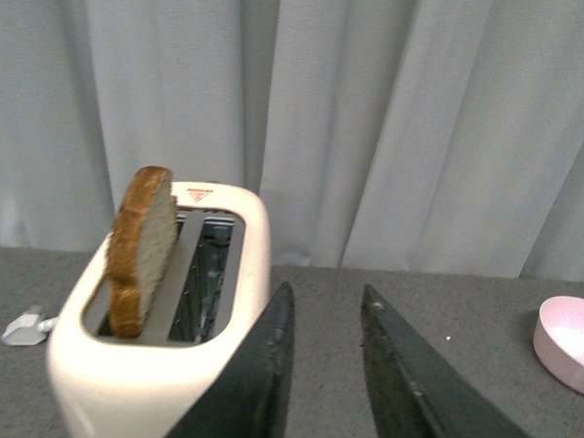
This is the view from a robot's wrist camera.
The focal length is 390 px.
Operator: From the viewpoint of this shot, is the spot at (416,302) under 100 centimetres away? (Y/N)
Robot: Y
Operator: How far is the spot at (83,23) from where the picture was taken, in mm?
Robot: Approx. 397 millimetres
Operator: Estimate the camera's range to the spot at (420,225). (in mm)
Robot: Approx. 501 millimetres
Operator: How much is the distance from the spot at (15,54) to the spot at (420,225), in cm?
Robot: Approx. 49.5 centimetres
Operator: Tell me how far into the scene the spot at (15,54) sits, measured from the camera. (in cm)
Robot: Approx. 39.2 centimetres
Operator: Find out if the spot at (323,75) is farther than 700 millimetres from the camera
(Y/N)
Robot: N
